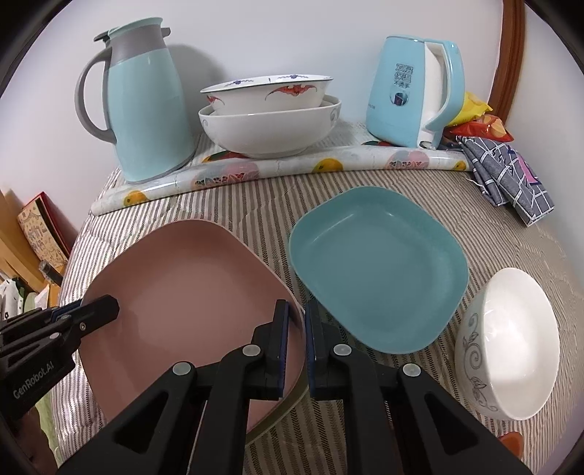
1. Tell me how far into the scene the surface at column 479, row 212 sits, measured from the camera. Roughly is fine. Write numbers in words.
two hundred forty-four millimetres
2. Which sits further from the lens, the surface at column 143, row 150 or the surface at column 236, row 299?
the surface at column 143, row 150
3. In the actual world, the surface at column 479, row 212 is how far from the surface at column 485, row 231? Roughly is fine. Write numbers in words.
forty millimetres
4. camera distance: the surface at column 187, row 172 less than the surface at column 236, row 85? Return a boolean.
true
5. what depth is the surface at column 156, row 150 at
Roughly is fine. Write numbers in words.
two hundred thirty-seven millimetres
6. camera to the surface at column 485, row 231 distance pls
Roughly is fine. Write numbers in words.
two hundred twenty-one millimetres
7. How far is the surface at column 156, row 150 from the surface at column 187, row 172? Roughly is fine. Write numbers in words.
seventy millimetres
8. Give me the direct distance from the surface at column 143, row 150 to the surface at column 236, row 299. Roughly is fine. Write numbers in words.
two hundred forty-three millimetres
